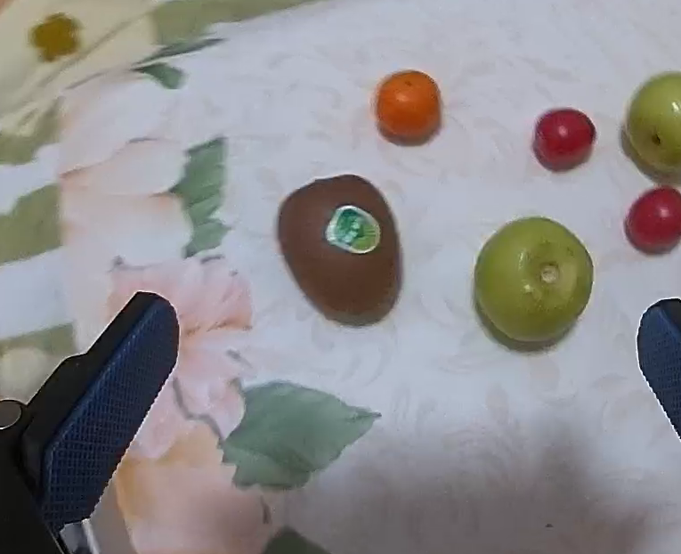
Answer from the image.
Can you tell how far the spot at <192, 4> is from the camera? Roughly 23.0 in from the viewpoint.
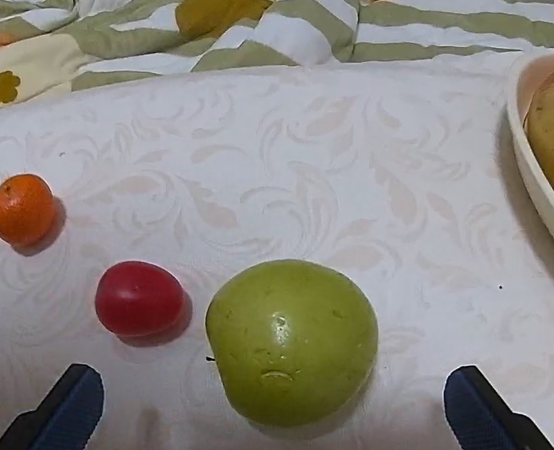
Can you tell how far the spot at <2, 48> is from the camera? Roughly 21.8 in from the viewpoint.
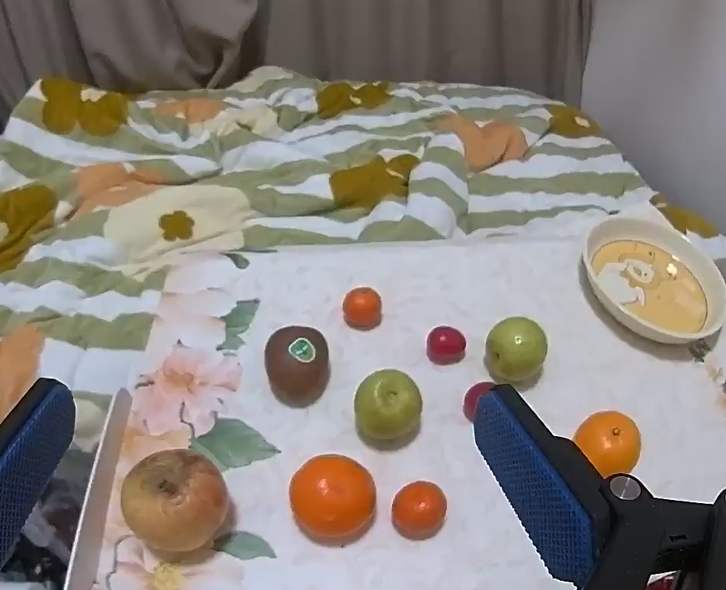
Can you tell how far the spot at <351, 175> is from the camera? Roughly 36.1 in from the viewpoint.
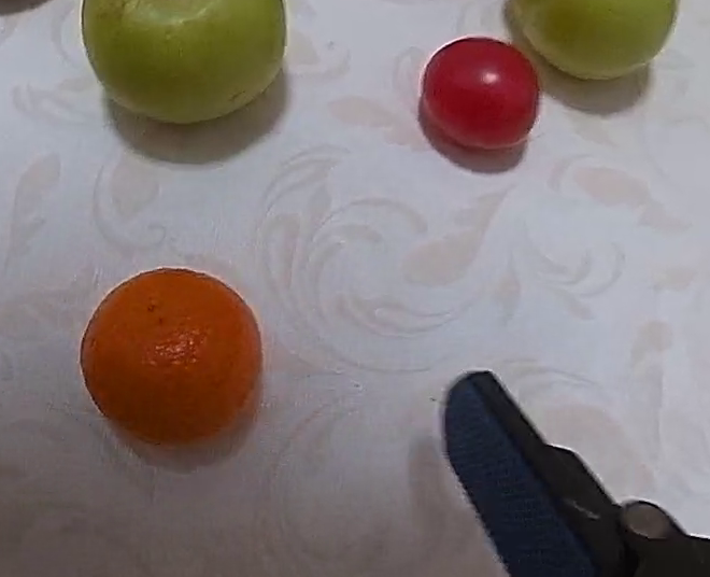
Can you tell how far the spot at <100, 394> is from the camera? Roughly 4.8 in from the viewpoint.
